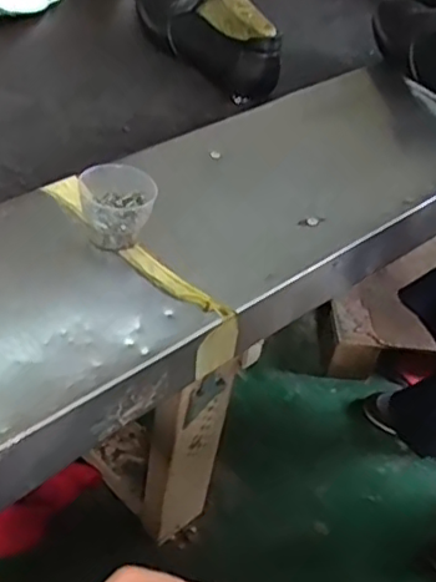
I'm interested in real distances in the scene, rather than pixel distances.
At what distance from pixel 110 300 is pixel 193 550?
71.5 cm

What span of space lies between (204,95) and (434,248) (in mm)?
914

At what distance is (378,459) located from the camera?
132.8cm

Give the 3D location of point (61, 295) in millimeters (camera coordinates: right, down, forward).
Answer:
(-123, 4, 559)

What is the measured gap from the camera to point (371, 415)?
138.6 centimetres

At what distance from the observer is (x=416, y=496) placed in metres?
1.27

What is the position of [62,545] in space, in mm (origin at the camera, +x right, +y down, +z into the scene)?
(-251, 411, 1131)

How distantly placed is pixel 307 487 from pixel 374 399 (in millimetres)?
236

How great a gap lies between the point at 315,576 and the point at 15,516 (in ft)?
1.59

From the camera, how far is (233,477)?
126.6 cm

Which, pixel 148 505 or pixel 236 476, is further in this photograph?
pixel 236 476

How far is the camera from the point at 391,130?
35.82 inches

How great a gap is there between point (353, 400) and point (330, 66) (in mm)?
670

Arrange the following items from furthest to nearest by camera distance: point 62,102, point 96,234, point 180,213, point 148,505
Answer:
point 148,505 → point 62,102 → point 180,213 → point 96,234

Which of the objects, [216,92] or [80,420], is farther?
[216,92]

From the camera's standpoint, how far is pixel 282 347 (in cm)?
168.0

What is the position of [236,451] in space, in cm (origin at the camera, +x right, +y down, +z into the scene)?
(3.3, 29.5, 130.7)

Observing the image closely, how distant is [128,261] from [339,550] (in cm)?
78.3

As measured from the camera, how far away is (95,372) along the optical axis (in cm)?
50.1

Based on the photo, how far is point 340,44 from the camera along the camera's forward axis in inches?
42.79

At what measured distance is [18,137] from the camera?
2.537 feet

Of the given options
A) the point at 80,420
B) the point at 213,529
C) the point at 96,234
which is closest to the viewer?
the point at 80,420

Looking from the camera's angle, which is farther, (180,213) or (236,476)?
(236,476)
